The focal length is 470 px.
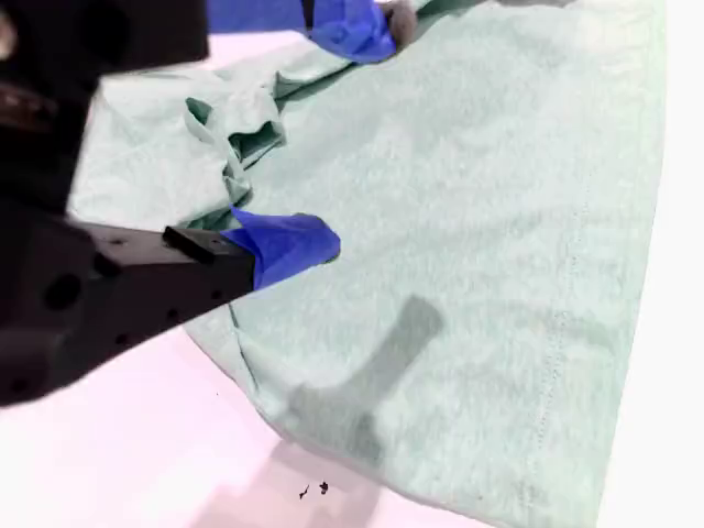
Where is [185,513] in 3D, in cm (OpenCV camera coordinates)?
(-6.2, 9.2, 15.7)

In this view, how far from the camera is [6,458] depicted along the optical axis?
0.189 meters

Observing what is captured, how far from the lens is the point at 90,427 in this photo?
0.607ft

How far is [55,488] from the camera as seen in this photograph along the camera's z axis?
0.580ft

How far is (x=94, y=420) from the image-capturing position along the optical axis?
0.186m

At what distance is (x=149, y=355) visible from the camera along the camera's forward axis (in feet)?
0.629

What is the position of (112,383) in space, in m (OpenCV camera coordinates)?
(-0.104, 0.056, 0.191)

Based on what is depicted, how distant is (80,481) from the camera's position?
17.5 cm

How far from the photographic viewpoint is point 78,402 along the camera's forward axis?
0.628 feet

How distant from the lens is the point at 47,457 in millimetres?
184

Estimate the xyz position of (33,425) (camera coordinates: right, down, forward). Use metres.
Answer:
(-0.135, 0.074, 0.192)

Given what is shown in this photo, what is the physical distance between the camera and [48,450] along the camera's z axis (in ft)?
0.608
